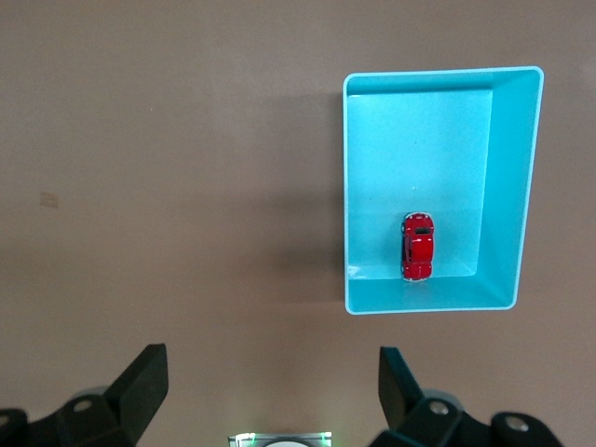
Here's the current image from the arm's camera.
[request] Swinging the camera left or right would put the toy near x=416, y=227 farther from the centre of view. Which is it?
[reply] Left.
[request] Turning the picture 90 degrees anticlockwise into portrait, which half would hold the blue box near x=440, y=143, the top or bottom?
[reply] Top.
